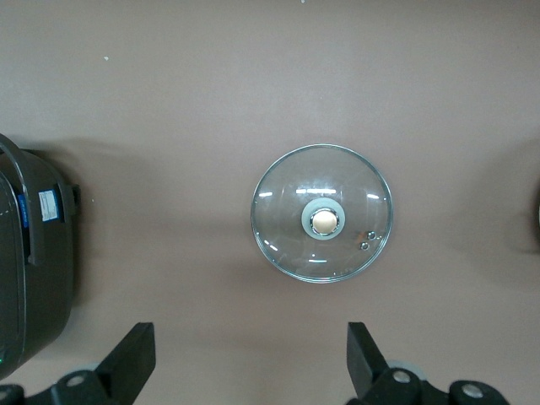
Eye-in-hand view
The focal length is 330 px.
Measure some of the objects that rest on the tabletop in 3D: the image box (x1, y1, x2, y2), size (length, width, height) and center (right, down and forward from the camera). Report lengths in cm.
- glass pot lid: [251, 144, 392, 283]; [22.9, 22.9, 5.7]; [8.5, 2.7, 52.4] cm

